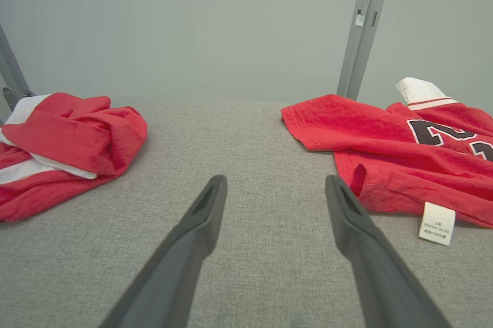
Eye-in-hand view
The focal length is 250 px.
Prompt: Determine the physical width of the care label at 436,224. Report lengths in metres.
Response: 0.027m

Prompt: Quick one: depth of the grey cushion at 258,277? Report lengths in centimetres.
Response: 17.6cm

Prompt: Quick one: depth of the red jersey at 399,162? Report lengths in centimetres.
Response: 27.6cm

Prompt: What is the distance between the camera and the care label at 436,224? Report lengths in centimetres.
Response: 20.4cm

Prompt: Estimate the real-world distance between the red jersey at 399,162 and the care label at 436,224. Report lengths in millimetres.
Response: 91mm

